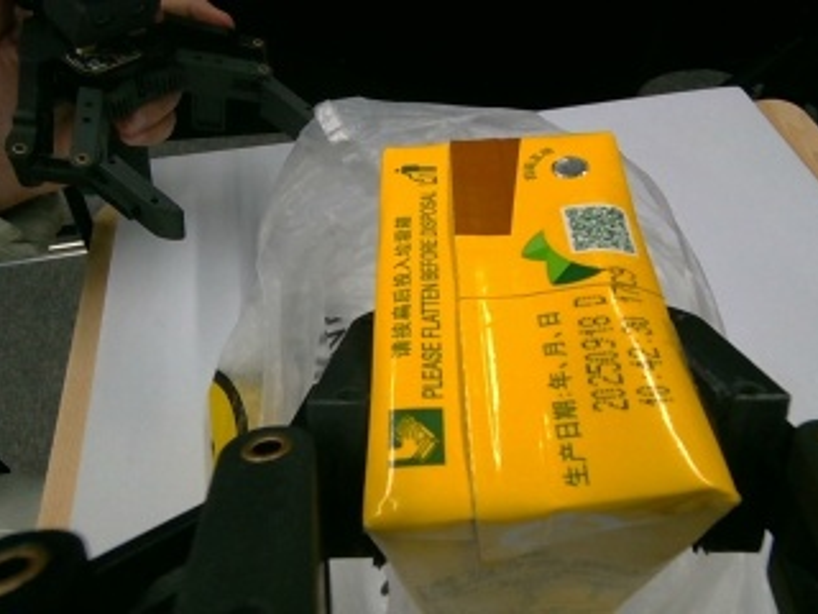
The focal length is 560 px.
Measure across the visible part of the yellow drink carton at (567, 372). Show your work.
Real span ≈ 4.1 cm
Endpoints: (374, 376), (685, 370)
Apparent span = √((685 − 374)² + (376 − 370)²) = 311 px
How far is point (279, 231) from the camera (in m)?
0.312
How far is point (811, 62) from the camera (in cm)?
125.6
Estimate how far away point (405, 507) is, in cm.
6.3
